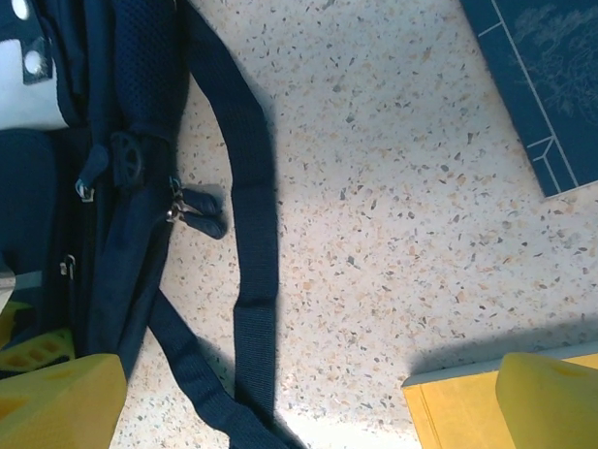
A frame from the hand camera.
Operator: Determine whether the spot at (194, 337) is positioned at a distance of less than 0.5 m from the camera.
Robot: yes
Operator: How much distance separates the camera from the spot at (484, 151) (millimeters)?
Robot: 155 mm
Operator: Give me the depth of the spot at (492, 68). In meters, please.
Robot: 0.151 m
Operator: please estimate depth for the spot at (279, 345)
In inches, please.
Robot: 7.8 in
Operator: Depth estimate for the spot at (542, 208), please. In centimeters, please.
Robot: 14.4 cm
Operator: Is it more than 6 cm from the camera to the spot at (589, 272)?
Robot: yes
